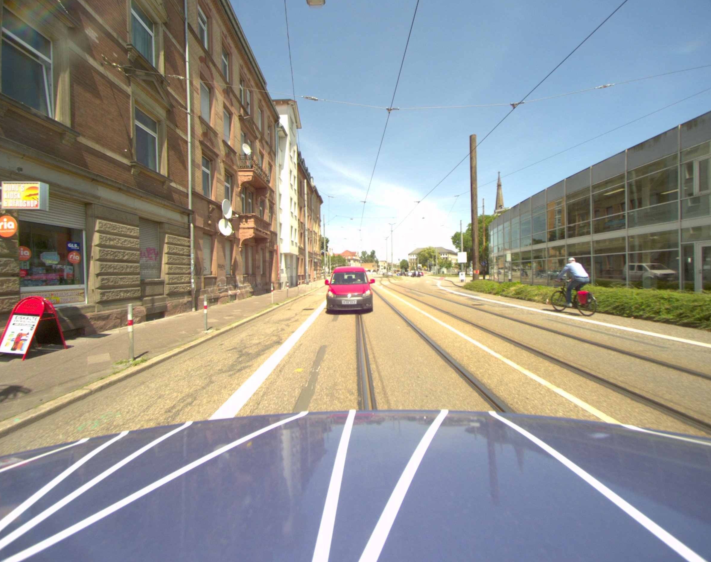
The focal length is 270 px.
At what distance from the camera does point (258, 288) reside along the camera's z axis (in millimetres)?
18376

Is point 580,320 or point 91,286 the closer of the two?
point 91,286

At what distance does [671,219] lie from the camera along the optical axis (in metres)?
11.5

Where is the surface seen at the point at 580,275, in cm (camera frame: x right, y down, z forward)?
(681, -18, 836)

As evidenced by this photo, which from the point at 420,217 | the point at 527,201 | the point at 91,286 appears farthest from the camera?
the point at 420,217

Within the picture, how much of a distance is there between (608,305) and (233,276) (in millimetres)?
15606

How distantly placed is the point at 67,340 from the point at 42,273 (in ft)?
5.31

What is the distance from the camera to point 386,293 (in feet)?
65.6

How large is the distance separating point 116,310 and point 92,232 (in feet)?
7.03

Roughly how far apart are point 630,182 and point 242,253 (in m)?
20.4

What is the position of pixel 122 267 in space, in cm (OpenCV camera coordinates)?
(-670, -40, 770)

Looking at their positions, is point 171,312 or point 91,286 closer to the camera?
point 91,286

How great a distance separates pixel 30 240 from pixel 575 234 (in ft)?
83.5

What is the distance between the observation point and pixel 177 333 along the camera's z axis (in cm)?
766

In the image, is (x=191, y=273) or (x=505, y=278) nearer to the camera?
(x=191, y=273)

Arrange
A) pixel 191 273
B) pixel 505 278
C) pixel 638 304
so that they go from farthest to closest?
pixel 505 278 > pixel 191 273 > pixel 638 304

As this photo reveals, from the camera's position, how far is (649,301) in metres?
8.05

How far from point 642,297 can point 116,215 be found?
15.6 m

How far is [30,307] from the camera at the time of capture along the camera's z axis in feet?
16.7

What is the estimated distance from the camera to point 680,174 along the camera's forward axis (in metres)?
11.0

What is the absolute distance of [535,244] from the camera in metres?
23.1

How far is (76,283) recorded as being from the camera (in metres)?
6.81

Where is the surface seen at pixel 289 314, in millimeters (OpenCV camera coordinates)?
(-2857, 1393, 11570)
